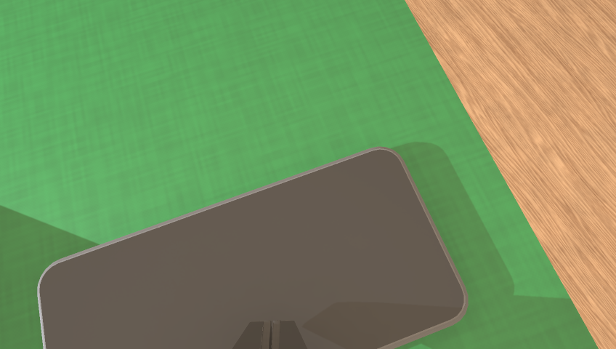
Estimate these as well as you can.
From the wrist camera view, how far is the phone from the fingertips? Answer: 2.2 cm
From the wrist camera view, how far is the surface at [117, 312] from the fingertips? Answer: 5.5 cm
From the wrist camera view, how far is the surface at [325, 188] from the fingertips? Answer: 5.1 cm
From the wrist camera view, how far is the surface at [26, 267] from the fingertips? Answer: 10.0 cm
